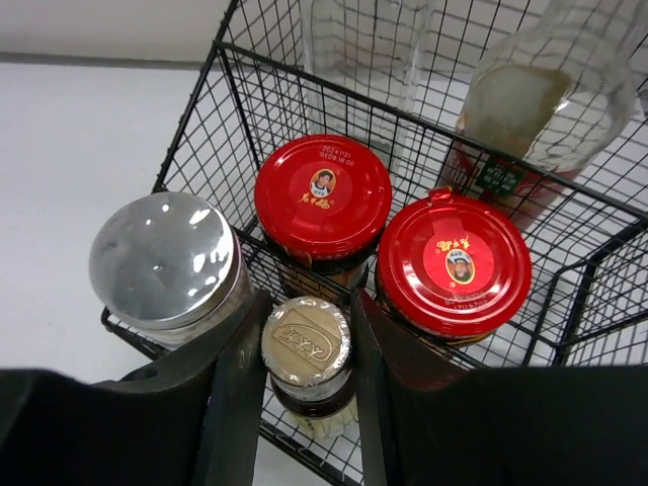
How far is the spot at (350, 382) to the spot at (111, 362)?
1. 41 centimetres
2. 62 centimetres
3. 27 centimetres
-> 3
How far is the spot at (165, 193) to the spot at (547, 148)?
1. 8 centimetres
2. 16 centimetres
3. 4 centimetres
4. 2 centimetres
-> 2
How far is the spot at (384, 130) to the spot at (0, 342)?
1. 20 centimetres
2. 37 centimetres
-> 2
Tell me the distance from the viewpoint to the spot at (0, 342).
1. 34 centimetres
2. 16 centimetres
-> 1
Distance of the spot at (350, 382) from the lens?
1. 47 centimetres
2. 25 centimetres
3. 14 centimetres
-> 3
